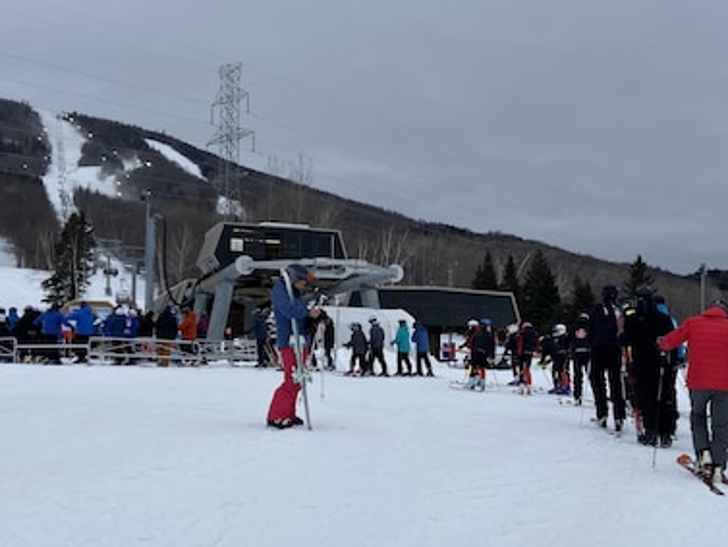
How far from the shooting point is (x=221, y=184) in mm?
54905

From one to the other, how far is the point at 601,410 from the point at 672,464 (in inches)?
110

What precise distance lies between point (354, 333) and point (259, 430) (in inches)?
519

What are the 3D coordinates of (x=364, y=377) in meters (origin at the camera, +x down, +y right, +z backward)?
(2.69, 0.01, -21.54)

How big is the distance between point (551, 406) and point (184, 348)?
13.7 m

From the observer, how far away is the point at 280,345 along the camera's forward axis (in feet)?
32.7

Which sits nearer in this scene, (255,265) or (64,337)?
(64,337)

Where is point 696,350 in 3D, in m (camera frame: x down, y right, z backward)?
(0.79, 3.38, -8.19)

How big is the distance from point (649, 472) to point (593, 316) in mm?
3391

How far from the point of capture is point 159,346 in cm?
2439

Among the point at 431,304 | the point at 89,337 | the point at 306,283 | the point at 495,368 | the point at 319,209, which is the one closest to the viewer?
the point at 306,283

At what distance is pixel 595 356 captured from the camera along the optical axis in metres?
11.3

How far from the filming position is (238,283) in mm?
38874

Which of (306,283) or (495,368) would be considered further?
(495,368)

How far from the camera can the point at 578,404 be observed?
1527 cm

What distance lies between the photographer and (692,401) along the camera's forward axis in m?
8.18

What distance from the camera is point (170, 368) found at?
884 inches

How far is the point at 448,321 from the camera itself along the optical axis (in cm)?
6217

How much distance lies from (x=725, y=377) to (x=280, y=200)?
6929 cm

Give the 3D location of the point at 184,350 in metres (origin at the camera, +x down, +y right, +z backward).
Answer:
(2.29, -5.28, -25.33)

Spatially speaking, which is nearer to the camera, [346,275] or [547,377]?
[547,377]

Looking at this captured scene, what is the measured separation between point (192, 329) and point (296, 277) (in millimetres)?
16590

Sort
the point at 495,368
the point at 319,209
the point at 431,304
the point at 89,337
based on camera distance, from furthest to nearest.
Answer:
the point at 319,209 > the point at 431,304 > the point at 495,368 > the point at 89,337
